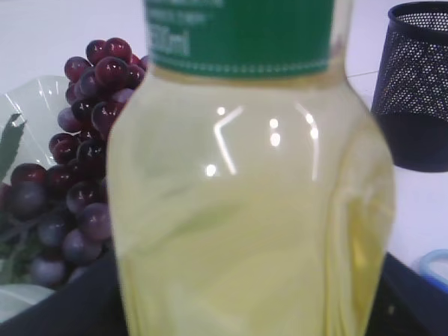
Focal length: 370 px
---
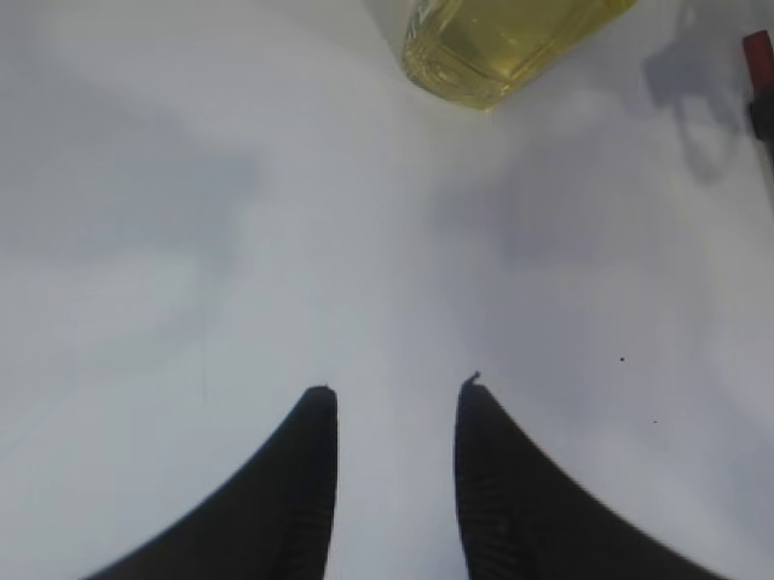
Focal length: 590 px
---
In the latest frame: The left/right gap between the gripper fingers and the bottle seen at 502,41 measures 46mm to the right.
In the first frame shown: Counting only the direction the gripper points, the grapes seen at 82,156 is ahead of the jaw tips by 86mm.
